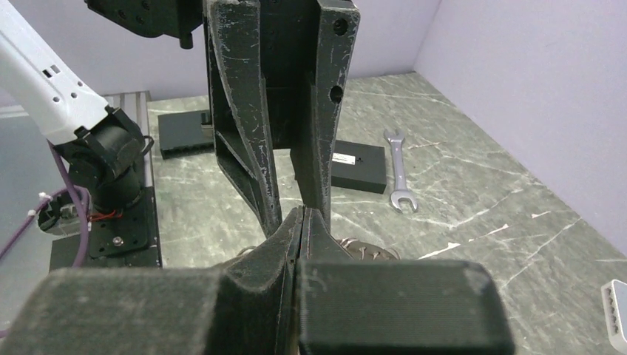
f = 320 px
[request] Can you tell how much farther the camera is from pixel (581, 230) than from pixel (231, 242)?
(A) 0.101 m (B) 0.171 m
[reply] (A) 0.101 m
[request] How much more distant than pixel (177, 15) is pixel (130, 168)?
(A) 0.226 m (B) 1.489 m (C) 0.795 m (D) 0.424 m
[reply] (A) 0.226 m
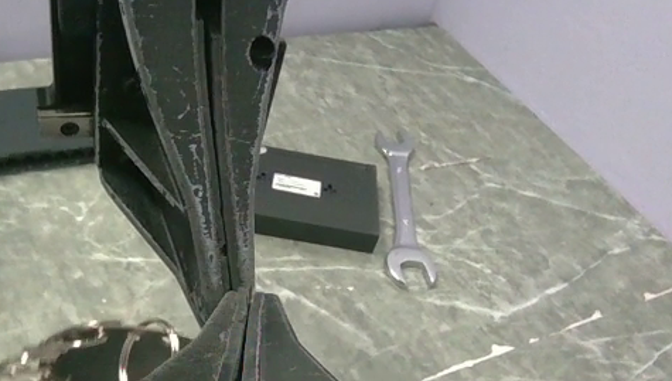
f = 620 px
[request] Can you tell how much farther the camera is from pixel (282, 138) than from pixel (174, 194)?
(A) 0.319 m (B) 0.501 m (C) 0.203 m
[reply] (B) 0.501 m
[request] How much more distant than pixel (447, 350) is pixel (456, 227)?
(A) 0.116 m (B) 0.248 m (C) 0.530 m
[reply] (A) 0.116 m
